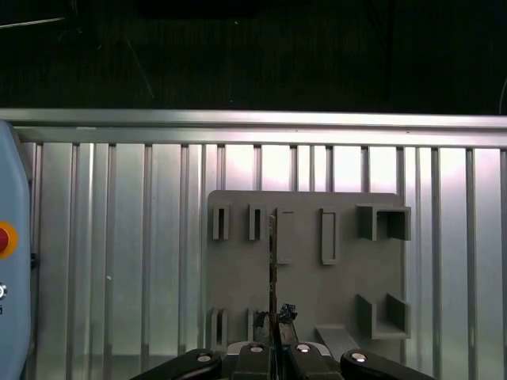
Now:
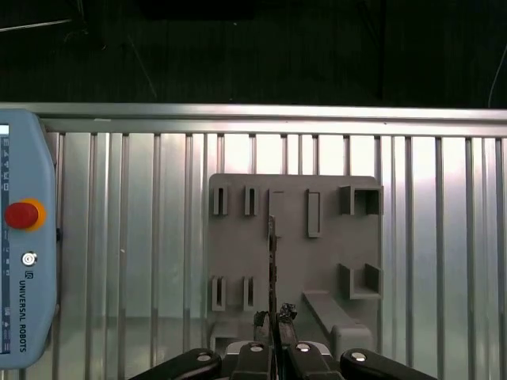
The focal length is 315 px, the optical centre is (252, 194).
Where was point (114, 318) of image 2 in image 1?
[98, 357]
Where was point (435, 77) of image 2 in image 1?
[444, 79]
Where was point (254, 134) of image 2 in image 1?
[260, 144]
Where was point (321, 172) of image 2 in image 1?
[335, 189]
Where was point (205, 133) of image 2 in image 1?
[203, 143]
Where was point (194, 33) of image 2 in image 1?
[193, 33]
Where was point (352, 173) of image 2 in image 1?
[371, 190]
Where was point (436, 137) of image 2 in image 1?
[467, 148]
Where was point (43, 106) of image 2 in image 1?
[19, 113]
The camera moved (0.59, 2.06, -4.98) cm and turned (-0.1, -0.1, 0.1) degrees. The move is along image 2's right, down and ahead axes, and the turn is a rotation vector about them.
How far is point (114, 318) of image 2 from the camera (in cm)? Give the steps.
Match in image 1: (98, 357)
Lens distortion: small
With the camera's turn undone = (98, 357) rotated by (0.1, 0.1, -0.1) degrees = (99, 356)
Parallax in y = 356 - 318 = 38 px
Pixels from centre = 356 - 194 = 162 px
Depth = (focal length · move down - pixels from centre · move ahead) / parallax = (315 · 2.06 - 162 · (-4.98)) / 38 = (648.9 - (-806.76)) / 38 = 1455.66 / 38 = 38.3 cm
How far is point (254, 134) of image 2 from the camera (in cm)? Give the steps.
Match in image 1: (260, 144)
Lens distortion: small
With the camera's turn undone = (260, 144) rotated by (0.1, 0.1, -0.1) degrees = (260, 143)
Parallax in y = 143 - 134 = 9 px, too small to triangulate
Depth ≈ 39.6 cm
